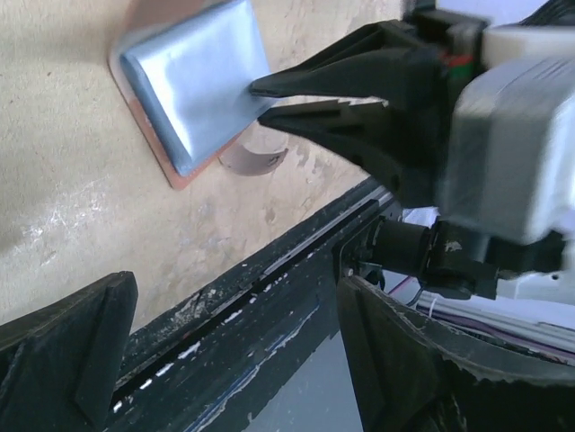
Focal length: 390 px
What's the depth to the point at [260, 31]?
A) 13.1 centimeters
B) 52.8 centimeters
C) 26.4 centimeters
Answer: C
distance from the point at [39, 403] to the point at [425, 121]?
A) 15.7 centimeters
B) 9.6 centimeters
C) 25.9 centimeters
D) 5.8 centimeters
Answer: A
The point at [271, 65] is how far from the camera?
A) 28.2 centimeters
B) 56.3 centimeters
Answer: A
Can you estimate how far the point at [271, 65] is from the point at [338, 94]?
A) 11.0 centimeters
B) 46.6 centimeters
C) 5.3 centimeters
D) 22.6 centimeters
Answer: A
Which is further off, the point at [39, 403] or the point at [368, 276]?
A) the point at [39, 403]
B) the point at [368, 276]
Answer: B
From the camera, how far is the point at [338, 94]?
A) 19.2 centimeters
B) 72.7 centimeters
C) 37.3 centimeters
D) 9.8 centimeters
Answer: A
